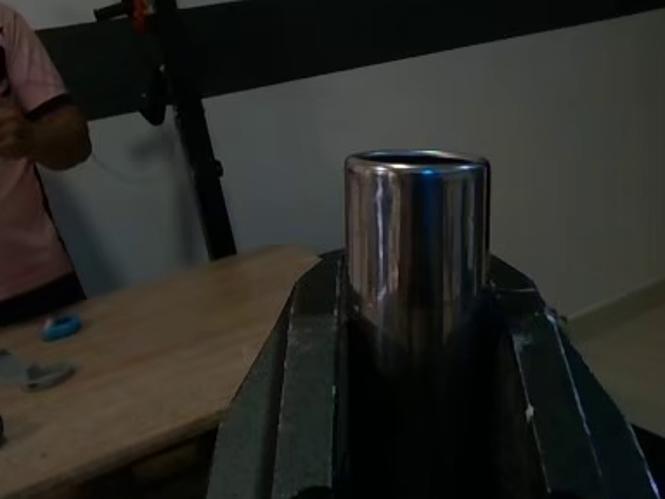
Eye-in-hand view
Please report the distance between the lens and the spot at [238, 342]. A rough figure will do.
787mm
is the spot at [629, 454] further away than 40mm from cam
Yes
The wooden table seen at [129, 362] or the spot at [0, 212]: which one is nearer the camera?
The wooden table seen at [129, 362]
Distance from the wooden table seen at [129, 362] to the spot at [629, 454]? A rough figure will do.
778mm
Answer this for the image: the spot at [196, 179] closer to the camera than the spot at [324, 387]?
No
Assess if the spot at [87, 475] is at a larger distance from the camera than the spot at [120, 356].
No
